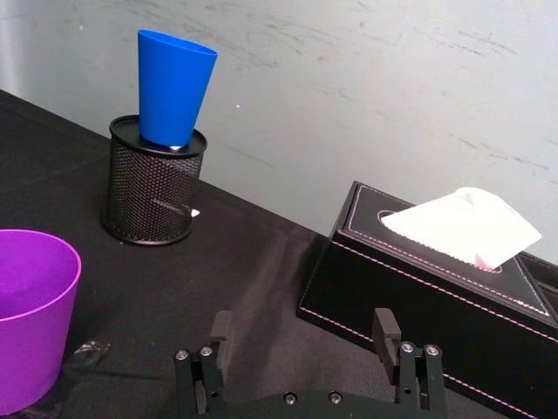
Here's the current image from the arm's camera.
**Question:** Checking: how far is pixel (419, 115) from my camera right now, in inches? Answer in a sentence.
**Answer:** Pixel (419, 115) is at a depth of 23.1 in.

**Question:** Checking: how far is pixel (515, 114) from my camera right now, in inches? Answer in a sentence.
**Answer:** Pixel (515, 114) is at a depth of 21.2 in.

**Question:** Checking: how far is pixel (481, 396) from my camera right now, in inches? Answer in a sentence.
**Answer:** Pixel (481, 396) is at a depth of 11.0 in.

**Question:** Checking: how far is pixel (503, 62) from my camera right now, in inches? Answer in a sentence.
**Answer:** Pixel (503, 62) is at a depth of 20.5 in.

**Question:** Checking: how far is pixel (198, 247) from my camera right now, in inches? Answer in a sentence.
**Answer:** Pixel (198, 247) is at a depth of 13.5 in.

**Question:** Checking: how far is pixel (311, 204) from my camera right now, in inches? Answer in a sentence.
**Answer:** Pixel (311, 204) is at a depth of 28.3 in.

